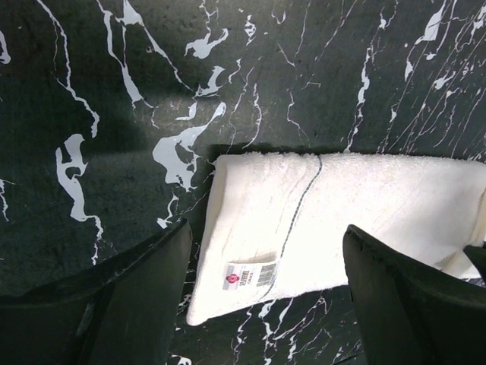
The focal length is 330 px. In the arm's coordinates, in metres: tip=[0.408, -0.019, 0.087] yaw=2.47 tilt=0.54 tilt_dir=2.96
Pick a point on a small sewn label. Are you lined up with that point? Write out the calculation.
Small sewn label: pixel (247, 275)
Spot straight below the gripper: (222, 168)
Gap right in the picture ≈ 0.008 m
Gap up in the picture ≈ -0.093 m
Picture right, in the arm's axes = (cos(yaw), sin(yaw)) = (cos(2.47), sin(2.47)) = (-0.783, 0.622)
Picture up, in the arm's axes = (-sin(yaw), cos(yaw)) = (-0.622, -0.783)
Move = gap right × picture right + gap up × picture up = 0.008 × (-0.783, 0.622) + (-0.093) × (-0.622, -0.783) = (0.052, 0.078) m
Goal = tip + move = (0.408, -0.019) + (0.052, 0.078) = (0.460, 0.059) m
Length of the move = √(0.052² + 0.078²) = 0.094 m
Lined up (within 0.02 m)? 0.094 ≥ 0.02, so no
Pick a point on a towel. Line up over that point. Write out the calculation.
Towel: pixel (434, 204)
Spot straight below the gripper: (222, 168)
Gap right in the picture ≈ 0.223 m
Gap up in the picture ≈ -0.113 m
Picture right, in the arm's axes = (cos(yaw), sin(yaw)) = (cos(2.47), sin(2.47)) = (-0.783, 0.622)
Picture up, in the arm's axes = (-sin(yaw), cos(yaw)) = (-0.622, -0.783)
Move = gap right × picture right + gap up × picture up = 0.223 × (-0.783, 0.622) + (-0.113) × (-0.622, -0.783) = (-0.104, 0.227) m
Goal = tip + move = (0.408, -0.019) + (-0.104, 0.227) = (0.304, 0.208) m
Length of the move = √((-0.104)² + 0.227²) = 0.250 m
Already lined up (within 0.02 m)? 0.250 ≥ 0.02, so no
